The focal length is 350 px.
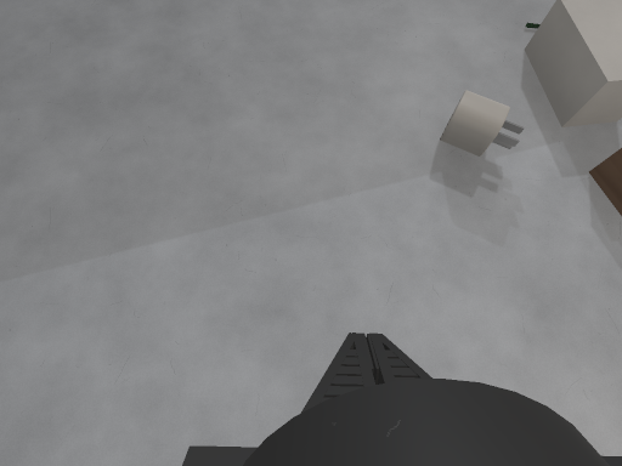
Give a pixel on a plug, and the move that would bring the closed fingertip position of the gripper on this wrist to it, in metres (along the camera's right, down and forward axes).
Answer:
(479, 125), offset (0.100, -0.114, 0.125)

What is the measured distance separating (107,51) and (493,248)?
0.368 m

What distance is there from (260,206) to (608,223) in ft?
0.833

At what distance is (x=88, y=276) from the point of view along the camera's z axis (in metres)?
0.240

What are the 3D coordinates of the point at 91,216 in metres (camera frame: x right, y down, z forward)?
(-0.161, -0.012, 0.257)

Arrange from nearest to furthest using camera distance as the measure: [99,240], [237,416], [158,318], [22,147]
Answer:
[237,416]
[158,318]
[99,240]
[22,147]

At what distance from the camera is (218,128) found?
0.287 m

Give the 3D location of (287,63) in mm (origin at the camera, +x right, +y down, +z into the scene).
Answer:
(-21, -152, 313)

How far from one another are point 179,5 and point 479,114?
0.985 ft

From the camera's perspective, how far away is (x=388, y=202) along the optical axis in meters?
0.261

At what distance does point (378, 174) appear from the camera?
0.270m

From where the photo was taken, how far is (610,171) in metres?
0.254

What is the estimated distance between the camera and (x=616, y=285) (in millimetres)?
237

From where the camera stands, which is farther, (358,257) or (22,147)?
(22,147)

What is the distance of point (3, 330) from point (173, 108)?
0.200 m

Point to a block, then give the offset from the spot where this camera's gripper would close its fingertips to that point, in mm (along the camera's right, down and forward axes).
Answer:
(581,61), offset (183, -166, 139)

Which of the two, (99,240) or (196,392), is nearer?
(196,392)

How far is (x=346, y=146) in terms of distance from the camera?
28.0cm

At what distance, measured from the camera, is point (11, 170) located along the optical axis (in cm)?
27.2
